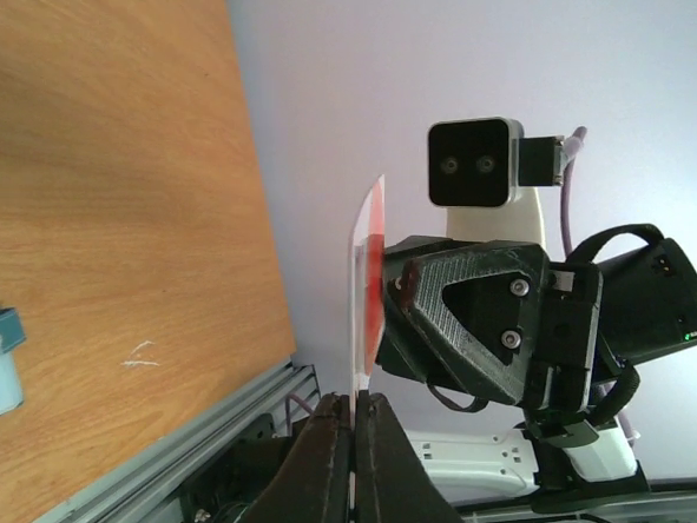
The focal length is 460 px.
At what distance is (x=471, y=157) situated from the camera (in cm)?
21.8

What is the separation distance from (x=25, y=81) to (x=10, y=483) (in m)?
0.28

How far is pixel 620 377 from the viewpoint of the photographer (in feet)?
0.86

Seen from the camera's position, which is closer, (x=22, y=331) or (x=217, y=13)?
(x=22, y=331)

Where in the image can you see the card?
(367,272)

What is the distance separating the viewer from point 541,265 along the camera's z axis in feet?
0.59

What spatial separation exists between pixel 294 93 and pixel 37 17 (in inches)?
18.13

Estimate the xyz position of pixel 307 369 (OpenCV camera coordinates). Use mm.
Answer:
(-70, 184, 792)

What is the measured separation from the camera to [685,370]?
0.68 m

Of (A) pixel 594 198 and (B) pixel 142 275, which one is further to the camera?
(A) pixel 594 198

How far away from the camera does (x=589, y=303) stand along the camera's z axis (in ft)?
0.63

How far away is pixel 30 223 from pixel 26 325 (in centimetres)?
7.3

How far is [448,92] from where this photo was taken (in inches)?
29.01

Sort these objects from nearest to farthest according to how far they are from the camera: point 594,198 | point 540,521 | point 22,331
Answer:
point 22,331 < point 540,521 < point 594,198

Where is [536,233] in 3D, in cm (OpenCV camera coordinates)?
(8.6, -1.3, 21.1)

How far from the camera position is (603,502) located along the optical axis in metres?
0.46

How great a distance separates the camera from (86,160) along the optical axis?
1.281 feet

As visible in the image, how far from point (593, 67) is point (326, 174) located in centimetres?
44.4
